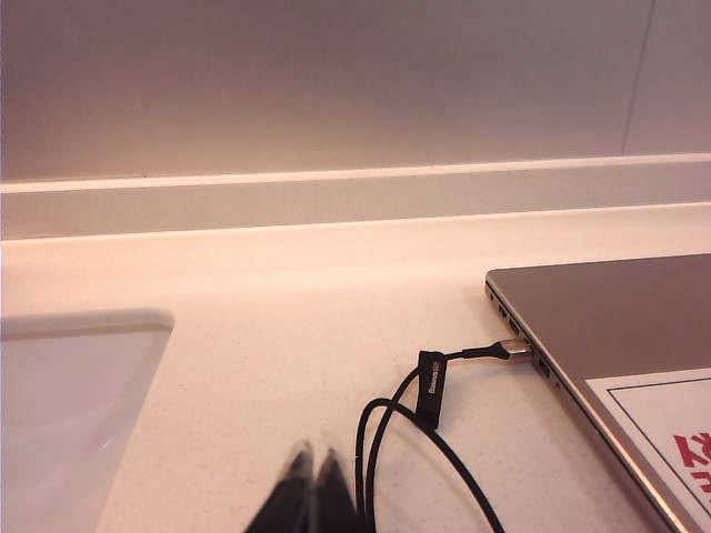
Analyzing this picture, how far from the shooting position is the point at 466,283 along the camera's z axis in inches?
15.81

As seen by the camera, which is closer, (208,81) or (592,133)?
(208,81)

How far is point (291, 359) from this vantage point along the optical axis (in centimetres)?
31.5

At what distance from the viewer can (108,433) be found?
0.267 m

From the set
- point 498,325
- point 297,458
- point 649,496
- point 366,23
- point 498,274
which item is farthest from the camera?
point 366,23

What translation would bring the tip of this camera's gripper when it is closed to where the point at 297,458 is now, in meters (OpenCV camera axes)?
(-0.023, 0.054, 0.148)

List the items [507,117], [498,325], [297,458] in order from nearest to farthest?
1. [297,458]
2. [498,325]
3. [507,117]

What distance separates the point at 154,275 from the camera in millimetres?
421

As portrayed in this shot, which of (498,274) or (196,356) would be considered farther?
(498,274)

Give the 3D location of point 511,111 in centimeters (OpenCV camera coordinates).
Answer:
(14.7, -15.7, 50.7)

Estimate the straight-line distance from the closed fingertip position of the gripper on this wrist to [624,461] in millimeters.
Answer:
177

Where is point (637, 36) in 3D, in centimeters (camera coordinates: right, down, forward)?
(26.3, -22.4, 48.8)

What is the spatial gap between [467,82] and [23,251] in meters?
0.446

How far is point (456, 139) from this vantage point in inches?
20.21

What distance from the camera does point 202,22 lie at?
1.437ft

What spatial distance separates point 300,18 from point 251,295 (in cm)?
25.0

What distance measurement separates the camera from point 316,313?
364mm

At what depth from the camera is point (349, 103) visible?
1.590 feet

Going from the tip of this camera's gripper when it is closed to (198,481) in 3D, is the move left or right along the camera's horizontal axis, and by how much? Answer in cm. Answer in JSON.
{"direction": "left", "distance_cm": 6.7}

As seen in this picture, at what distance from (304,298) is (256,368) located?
3.48 inches

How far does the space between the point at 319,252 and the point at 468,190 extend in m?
0.176

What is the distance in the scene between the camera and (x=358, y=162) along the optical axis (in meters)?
0.512

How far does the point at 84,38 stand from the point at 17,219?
18.2cm

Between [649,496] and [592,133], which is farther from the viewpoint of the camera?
[592,133]

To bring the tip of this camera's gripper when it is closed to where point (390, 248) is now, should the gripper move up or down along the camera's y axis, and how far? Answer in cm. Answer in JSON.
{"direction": "up", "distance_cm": 5.6}

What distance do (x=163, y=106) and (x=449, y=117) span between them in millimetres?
271

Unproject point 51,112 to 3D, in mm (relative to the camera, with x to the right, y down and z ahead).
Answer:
(-283, -140, 458)
